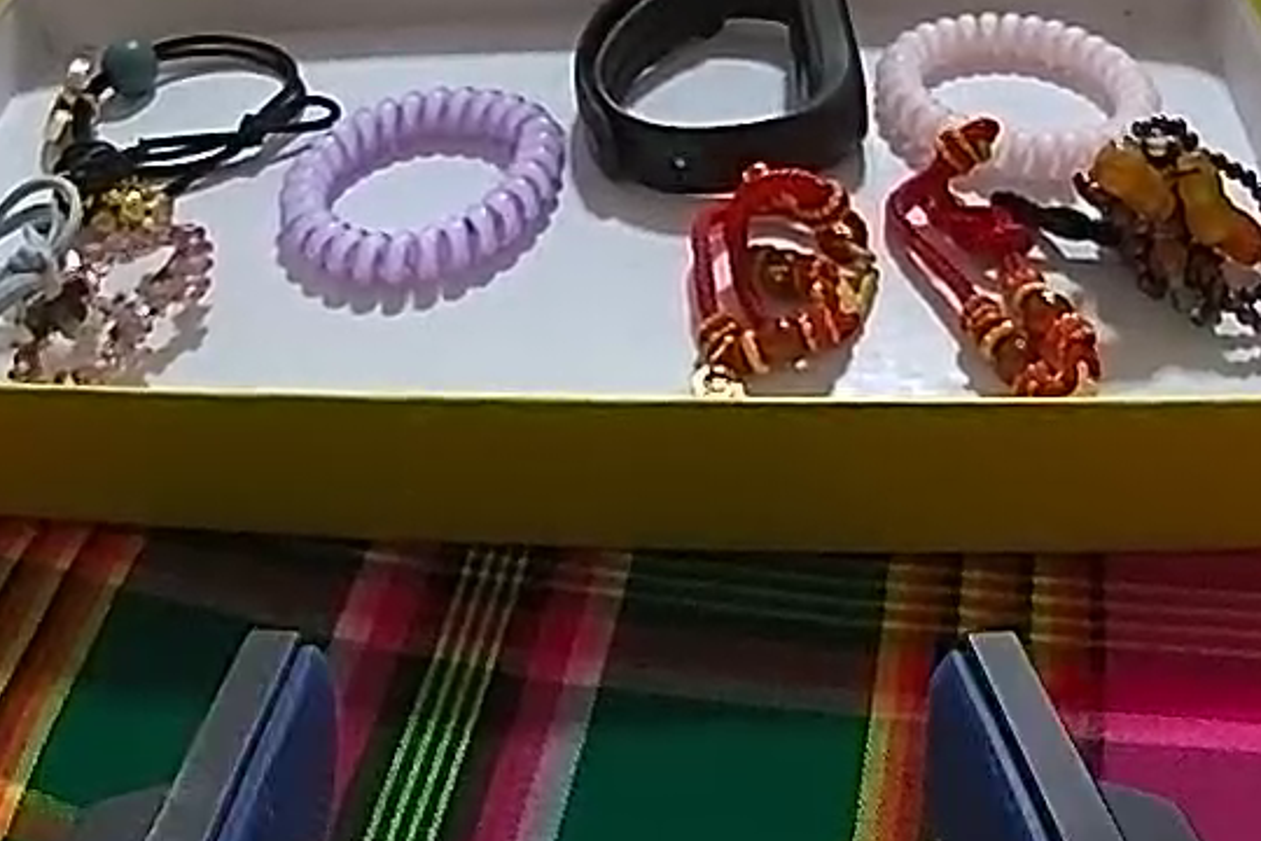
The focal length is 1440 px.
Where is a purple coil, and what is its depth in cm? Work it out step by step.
Location: (507, 127)
Opposite edges: (283, 201), (563, 184)
Size in the image = √((563 − 283)² + (201 − 184)²) = 281 px
Actual size ≈ 5.2 cm
Distance from the camera = focal length × actual size / size in the image = 1440 × 5.2 / 281 = 26.6 cm
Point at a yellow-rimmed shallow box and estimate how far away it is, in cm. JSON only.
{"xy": [519, 412], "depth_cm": 18.4}
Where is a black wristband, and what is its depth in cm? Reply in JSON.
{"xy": [676, 10], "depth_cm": 29.2}
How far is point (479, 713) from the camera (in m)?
0.189
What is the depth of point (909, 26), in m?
0.295
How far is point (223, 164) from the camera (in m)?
0.280
